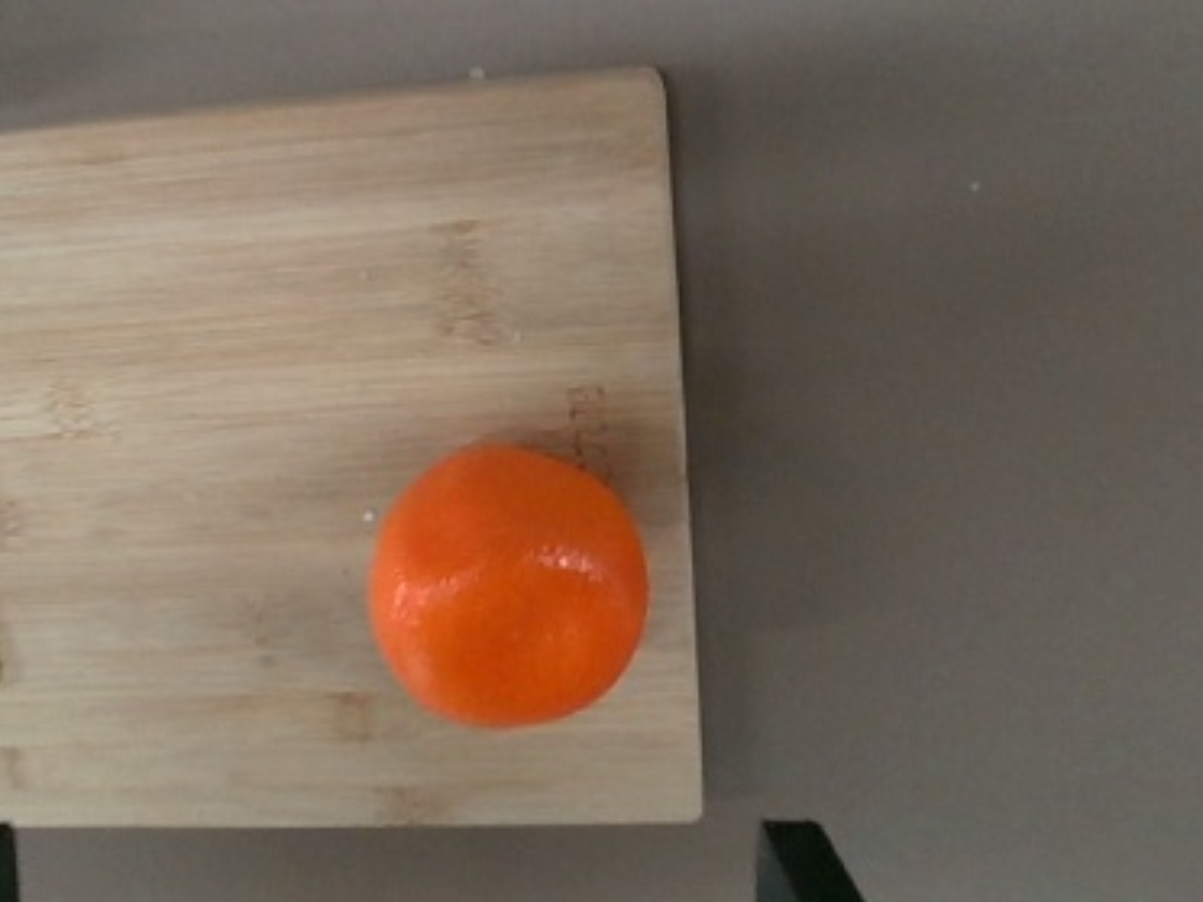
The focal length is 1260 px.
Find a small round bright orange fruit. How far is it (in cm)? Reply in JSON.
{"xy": [506, 596], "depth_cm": 30.7}
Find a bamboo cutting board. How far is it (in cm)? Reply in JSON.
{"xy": [189, 337], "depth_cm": 36.1}
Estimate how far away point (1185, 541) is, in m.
0.363
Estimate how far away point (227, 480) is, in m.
0.377
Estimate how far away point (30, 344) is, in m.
0.367
